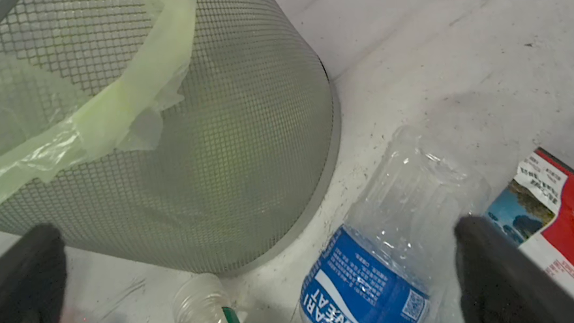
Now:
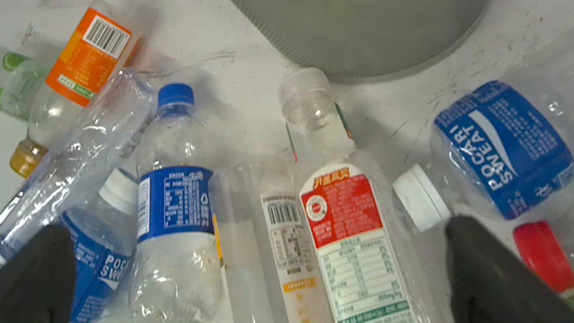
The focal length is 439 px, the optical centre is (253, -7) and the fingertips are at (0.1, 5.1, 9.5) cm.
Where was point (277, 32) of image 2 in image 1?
[154, 257]
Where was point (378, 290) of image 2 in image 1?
out of view
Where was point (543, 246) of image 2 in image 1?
out of view
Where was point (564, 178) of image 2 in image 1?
[411, 310]
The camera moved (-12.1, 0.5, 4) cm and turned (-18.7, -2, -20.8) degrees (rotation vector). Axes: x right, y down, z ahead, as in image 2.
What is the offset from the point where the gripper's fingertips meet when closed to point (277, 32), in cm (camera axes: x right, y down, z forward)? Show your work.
Match in image 1: (154, 257)
Lens distortion: small
With the camera's turn undone = (154, 257) rotated by (18.7, 2, 20.8) degrees = (127, 49)
Parallax in x = 127 - 277 = -150 px
Pixels from centre = 127 - 253 = -126 px
Depth = (focal length × move right - pixels from centre × move ahead) / parallax = (439 × (-12.1) - (-126) × 4) / (-150) = (-5311.9 - (-504)) / (-150) = -4807.9 / (-150) = 32.1 cm
Right of the camera ≈ 1.8 cm
Down from the camera ≈ 2.6 cm
Offset = (right, down, depth) - fingertips = (1.8, 2.6, 32.1) - (0.1, 5.1, 9.5) = (1.7, -2.5, 22.6) cm
Between the fingers? no
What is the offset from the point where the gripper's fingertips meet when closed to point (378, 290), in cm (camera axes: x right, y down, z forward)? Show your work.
Match in image 1: out of view, so can't triangulate
Depth ≈ 22.5 cm
Right of the camera ≈ 6.4 cm
Down from the camera ≈ 14.2 cm
Offset = (right, down, depth) - fingertips = (6.4, 14.2, 22.5) - (0.1, 5.1, 9.5) = (6.3, 9.1, 13.0) cm
Between the fingers? no
